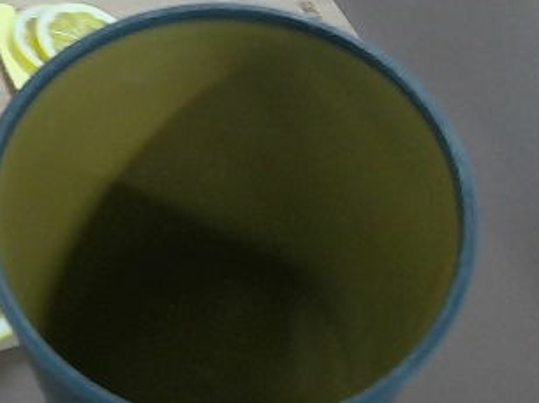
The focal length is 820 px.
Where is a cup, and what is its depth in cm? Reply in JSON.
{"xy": [228, 222], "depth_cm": 17.5}
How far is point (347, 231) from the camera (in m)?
0.158
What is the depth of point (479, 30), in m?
0.599
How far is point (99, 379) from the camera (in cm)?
18.5
